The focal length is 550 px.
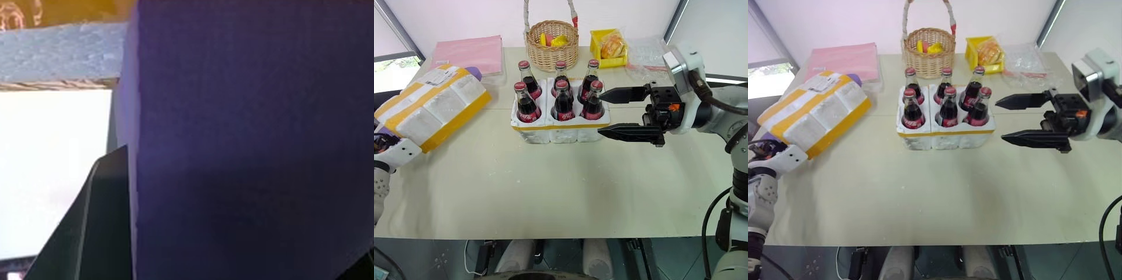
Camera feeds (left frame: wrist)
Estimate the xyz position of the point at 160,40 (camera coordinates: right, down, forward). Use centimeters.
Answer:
(-0.3, -1.0, 5.4)

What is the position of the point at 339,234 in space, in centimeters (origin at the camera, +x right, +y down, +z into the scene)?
(1.7, 1.0, 6.2)

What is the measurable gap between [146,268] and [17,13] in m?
0.034

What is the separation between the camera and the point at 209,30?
0.054 metres

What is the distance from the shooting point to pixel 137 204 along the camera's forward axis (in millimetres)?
58

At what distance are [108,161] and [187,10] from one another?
0.104 feet

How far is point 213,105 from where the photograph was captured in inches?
2.17

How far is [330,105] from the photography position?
0.057 m

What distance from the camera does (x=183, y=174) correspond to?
0.057 metres

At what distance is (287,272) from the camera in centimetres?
6.3

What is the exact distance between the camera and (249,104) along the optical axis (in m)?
0.055

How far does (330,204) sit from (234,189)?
1.1cm

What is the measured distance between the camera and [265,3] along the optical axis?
2.13 inches

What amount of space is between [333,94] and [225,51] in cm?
1.2

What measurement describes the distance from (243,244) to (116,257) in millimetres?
16

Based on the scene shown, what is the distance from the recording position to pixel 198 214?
0.191 feet

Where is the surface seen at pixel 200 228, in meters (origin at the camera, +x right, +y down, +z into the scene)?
(0.001, 0.009, 0.059)

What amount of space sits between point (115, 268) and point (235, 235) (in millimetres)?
15
